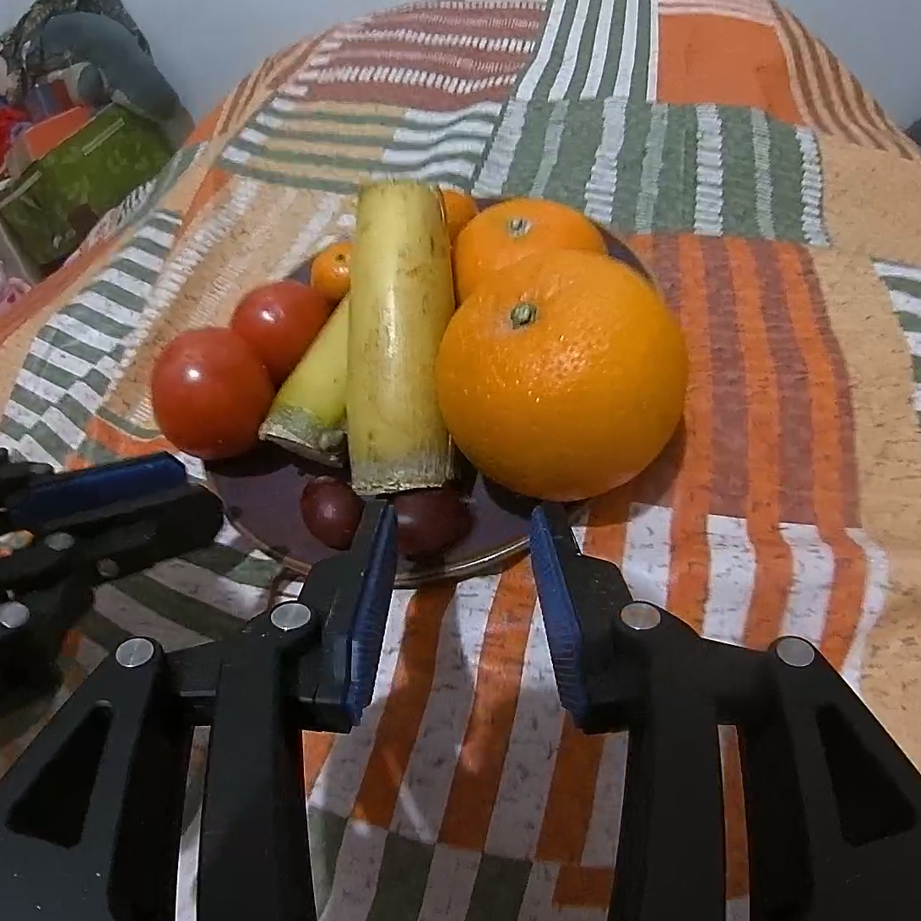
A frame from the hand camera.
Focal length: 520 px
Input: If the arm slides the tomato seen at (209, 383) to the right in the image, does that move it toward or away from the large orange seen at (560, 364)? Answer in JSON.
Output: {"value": "toward"}
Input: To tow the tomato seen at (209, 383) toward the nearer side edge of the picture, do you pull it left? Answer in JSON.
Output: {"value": "yes"}
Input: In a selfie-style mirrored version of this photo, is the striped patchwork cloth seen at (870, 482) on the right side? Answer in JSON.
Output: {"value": "no"}
